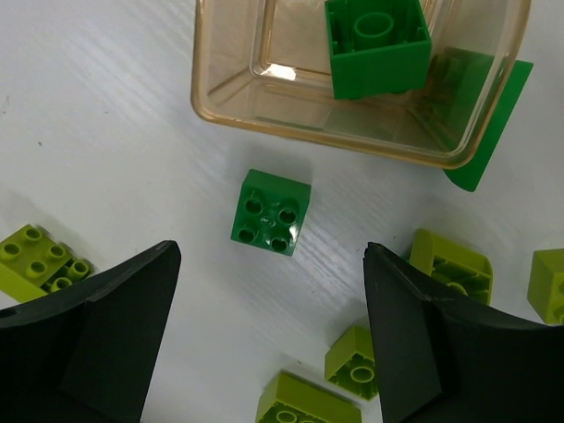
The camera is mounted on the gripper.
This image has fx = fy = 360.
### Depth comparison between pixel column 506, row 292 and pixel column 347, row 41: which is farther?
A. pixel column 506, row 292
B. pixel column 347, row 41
A

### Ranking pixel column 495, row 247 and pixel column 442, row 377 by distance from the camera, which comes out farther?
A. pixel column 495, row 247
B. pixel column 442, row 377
A

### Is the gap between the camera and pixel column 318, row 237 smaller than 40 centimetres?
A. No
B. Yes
B

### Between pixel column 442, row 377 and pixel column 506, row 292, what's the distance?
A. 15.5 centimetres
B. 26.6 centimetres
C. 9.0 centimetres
A

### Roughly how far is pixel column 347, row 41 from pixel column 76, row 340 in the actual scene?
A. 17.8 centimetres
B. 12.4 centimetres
B

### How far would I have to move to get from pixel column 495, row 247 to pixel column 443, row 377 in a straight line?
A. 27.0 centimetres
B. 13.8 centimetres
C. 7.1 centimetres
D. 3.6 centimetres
B

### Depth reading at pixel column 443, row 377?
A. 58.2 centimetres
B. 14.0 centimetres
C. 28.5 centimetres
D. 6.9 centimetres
D

